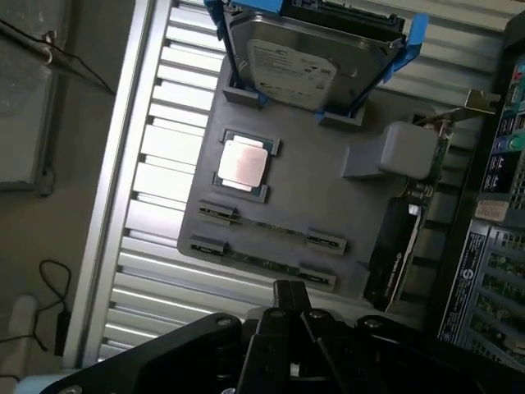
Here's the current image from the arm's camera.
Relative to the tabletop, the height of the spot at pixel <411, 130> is 145 mm.
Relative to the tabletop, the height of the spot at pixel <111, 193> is 0 mm.
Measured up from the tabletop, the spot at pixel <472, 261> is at 19 mm.
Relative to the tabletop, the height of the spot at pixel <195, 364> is 240 mm.
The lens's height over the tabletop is 331 mm.
